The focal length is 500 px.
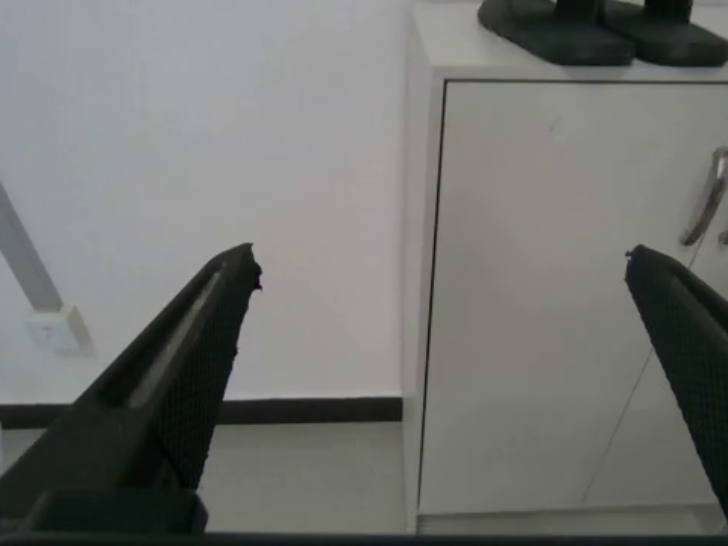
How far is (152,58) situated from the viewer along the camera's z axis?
1.789ft

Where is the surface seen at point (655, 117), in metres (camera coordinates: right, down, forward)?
(0.194, -0.104, 0.315)

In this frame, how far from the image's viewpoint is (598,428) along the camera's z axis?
508mm

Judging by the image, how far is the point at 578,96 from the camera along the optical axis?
0.31 m

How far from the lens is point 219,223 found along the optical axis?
2.106ft

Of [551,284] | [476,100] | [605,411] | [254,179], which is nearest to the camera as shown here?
[476,100]

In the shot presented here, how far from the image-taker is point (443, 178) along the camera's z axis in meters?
0.34

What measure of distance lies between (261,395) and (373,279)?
286 mm

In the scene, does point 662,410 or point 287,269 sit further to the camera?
point 287,269

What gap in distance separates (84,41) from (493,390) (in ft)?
1.80

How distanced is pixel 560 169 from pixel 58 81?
0.53m

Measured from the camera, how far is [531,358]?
441 millimetres

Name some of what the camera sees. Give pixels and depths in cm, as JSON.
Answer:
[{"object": "door handle", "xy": [712, 193], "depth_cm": 33.7}]

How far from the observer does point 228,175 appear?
0.61m

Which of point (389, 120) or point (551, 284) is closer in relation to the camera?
point (551, 284)

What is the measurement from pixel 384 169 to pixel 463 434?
12.42 inches

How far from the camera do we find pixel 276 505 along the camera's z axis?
2.484 ft

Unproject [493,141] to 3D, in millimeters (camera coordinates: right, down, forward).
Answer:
(86, -87, 322)
